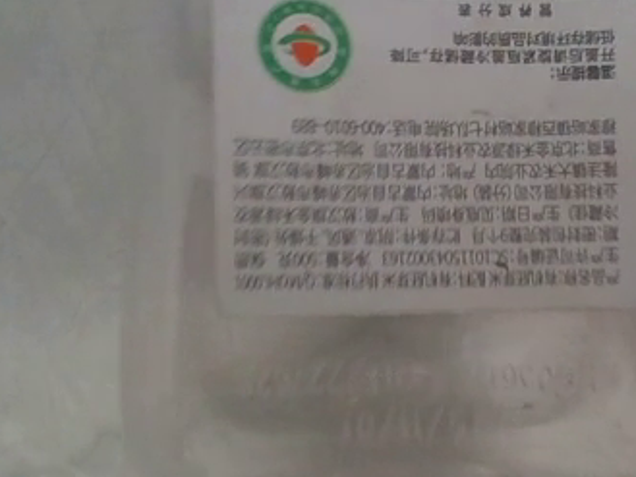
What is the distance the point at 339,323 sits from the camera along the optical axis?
0.337 feet

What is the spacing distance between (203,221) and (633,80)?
6.2 centimetres

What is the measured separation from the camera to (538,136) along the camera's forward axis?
0.103m

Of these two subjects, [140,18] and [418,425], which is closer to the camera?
[418,425]

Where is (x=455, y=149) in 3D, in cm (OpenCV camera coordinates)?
(1.9, -1.2, 10.3)

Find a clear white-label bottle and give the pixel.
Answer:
(432, 379)

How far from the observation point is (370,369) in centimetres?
10.3

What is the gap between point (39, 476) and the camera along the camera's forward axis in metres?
0.156

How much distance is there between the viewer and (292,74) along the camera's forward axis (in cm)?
10.4

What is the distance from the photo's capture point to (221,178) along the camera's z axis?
0.104 meters

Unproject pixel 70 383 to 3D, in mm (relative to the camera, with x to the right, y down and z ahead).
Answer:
(-48, 29, 156)

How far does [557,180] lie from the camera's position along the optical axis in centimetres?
10.2

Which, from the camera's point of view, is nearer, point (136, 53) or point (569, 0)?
point (569, 0)

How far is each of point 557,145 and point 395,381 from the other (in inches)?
1.55

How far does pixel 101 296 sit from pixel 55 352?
1.4 centimetres

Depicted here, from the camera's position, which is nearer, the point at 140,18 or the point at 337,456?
the point at 337,456

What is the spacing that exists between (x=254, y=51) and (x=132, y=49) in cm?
6.3

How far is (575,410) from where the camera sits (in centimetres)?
10.2
